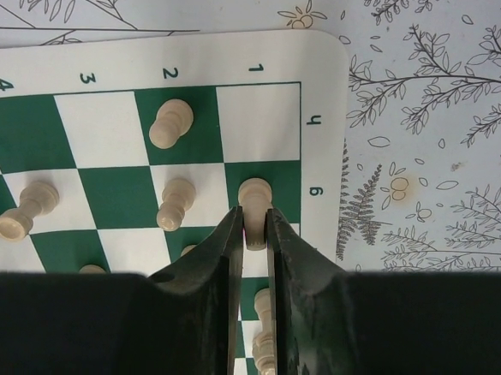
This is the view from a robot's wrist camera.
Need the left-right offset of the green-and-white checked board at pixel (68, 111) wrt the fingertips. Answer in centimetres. 8.5 cm to the left.
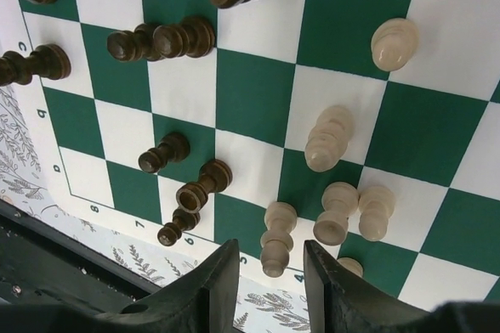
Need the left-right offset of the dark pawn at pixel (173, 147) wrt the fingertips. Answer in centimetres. 4.8 cm to the left.
